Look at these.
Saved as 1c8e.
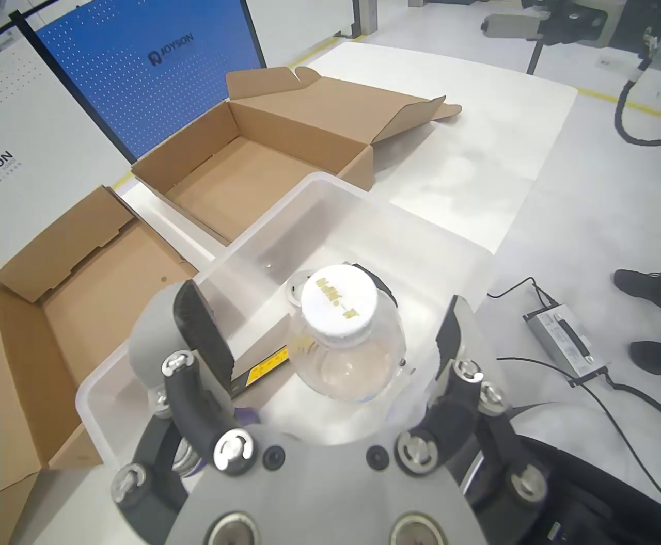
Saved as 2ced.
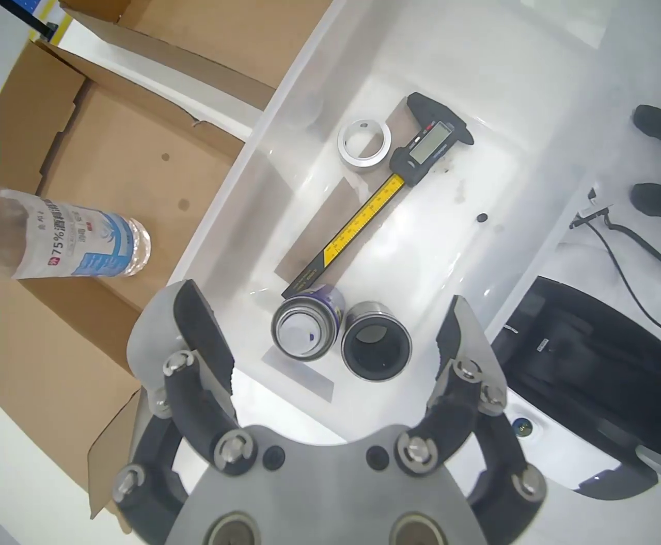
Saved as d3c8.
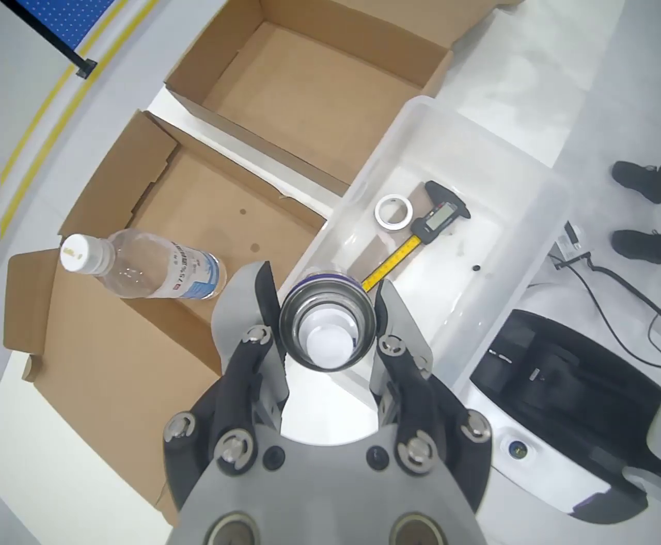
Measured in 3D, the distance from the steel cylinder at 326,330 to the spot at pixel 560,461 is 928mm.
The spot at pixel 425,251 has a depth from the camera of 330mm.
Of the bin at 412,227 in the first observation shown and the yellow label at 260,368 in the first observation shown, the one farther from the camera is the yellow label.
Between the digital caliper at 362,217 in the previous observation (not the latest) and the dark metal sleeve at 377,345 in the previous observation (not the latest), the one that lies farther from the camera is the digital caliper.
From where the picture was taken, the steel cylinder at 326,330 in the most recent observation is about 101mm away.
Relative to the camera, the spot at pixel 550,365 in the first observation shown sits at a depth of 829mm.
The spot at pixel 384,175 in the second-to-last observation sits 237mm from the camera.
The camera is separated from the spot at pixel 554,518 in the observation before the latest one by 850mm.
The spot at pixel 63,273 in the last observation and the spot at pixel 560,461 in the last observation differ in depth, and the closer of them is the spot at pixel 63,273 in the last observation.
